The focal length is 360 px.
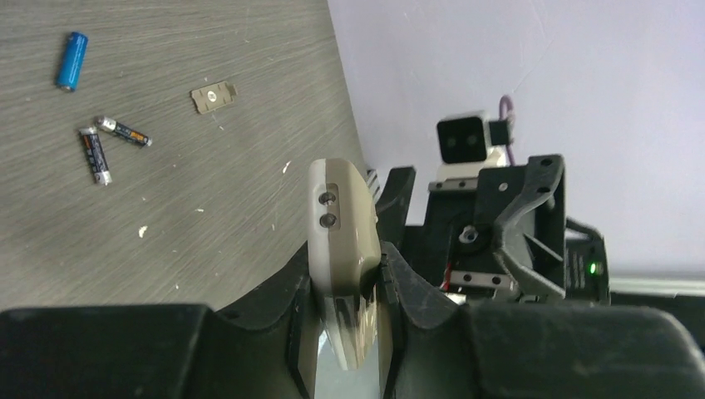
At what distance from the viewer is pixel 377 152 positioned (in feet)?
2.582

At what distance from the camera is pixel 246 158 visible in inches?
16.90

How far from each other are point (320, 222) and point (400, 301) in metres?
0.038

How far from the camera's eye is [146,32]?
12.36 inches

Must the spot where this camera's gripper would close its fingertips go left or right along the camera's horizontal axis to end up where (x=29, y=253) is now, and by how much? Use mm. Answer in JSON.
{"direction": "left", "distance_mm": 205}

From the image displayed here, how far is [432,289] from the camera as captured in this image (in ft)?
0.294

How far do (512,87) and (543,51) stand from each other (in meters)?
0.072

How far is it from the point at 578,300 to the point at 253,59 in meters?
0.431

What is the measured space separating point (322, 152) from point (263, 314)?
550 mm

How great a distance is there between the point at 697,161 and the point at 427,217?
0.636 metres

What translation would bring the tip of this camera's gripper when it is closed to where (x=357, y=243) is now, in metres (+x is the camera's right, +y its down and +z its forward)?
(0.004, -0.006, -0.044)

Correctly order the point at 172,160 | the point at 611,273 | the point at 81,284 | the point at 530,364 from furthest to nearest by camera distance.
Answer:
1. the point at 611,273
2. the point at 172,160
3. the point at 81,284
4. the point at 530,364

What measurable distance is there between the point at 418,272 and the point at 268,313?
0.213 metres

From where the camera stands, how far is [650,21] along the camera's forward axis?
0.547 metres

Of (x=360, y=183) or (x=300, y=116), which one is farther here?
(x=300, y=116)

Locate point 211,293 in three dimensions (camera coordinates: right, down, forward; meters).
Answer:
(-0.146, 0.096, 0.369)

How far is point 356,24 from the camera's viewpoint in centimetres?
66.8

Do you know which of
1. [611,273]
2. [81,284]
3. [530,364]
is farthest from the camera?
[611,273]

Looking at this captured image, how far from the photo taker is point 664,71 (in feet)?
1.877

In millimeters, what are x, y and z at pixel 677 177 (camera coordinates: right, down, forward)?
(589, -41, 643)

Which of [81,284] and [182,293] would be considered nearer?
[81,284]

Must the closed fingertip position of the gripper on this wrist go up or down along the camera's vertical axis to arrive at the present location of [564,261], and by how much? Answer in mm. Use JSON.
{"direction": "down", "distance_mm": 19}

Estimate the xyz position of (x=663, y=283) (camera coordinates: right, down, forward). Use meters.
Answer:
(0.645, 0.172, 0.738)

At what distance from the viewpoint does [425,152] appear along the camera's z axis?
2.478ft

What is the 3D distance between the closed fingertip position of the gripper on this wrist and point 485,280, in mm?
145

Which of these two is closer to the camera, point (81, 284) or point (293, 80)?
point (81, 284)

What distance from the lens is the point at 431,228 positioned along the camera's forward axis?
286 millimetres
